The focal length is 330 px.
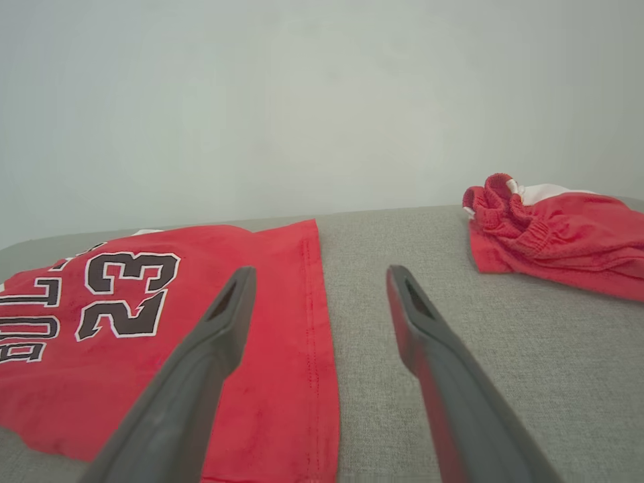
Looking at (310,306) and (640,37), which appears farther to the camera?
(640,37)

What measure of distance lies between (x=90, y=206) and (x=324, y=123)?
1.678 ft

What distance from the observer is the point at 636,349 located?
181mm

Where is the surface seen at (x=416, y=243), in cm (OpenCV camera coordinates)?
(9.4, 0.2, 32.3)

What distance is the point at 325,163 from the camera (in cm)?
56.7

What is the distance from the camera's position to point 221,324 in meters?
0.082

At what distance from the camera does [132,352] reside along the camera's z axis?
0.769 feet

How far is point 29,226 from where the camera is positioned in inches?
28.98

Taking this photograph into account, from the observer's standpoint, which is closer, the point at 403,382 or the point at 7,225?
the point at 403,382

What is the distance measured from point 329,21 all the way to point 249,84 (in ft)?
0.490

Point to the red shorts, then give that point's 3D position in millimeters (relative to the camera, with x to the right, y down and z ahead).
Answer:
(581, 242), at (184, 0, 224)

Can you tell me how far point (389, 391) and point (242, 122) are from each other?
50.3 centimetres

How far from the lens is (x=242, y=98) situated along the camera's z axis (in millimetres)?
547

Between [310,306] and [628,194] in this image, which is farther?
[628,194]

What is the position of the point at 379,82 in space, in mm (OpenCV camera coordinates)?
(85, -235, 502)

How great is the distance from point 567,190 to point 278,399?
325 millimetres

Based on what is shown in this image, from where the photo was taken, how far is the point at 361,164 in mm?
556

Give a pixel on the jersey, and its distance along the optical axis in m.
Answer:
(105, 335), 0.249 m

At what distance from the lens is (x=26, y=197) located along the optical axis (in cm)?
70.5
